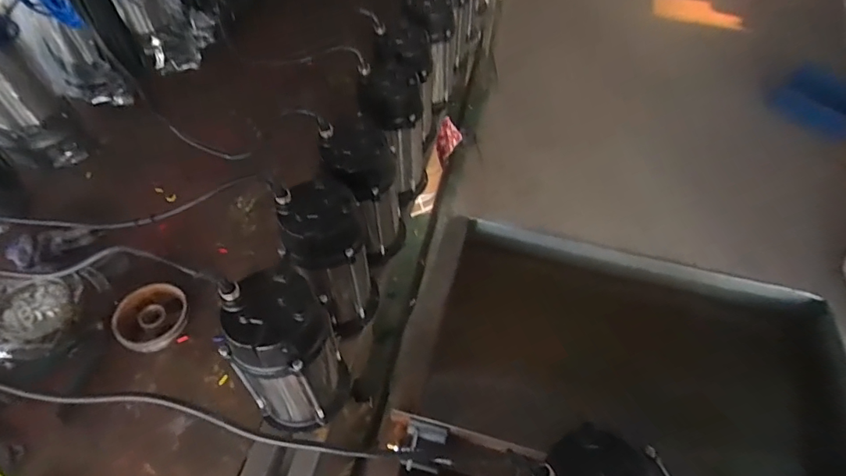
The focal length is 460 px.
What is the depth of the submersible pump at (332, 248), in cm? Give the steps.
Edge pixels: (308, 181), (348, 337)
Real size ≈ 25.6 cm
Size in pixels = √((348 - 308)² + (337 - 181)²) = 161 px
Depth = focal length · real size / size in pixels = 460 · 25.6 / 161 = 73.1 cm
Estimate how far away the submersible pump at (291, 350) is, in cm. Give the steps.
Edge pixels: (238, 281), (329, 419)
Real size ≈ 22.8 cm
Size in pixels = √((329 - 238)² + (419 - 281)²) = 165 px
Depth = focal length · real size / size in pixels = 460 · 22.8 / 165 = 63.6 cm
